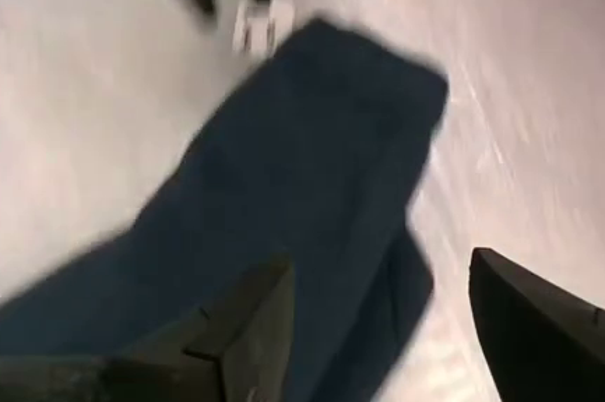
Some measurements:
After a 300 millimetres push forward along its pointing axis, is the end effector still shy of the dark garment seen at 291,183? No
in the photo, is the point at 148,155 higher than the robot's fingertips Yes
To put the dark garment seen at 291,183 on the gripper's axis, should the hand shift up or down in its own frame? Down
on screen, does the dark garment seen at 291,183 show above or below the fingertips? Above
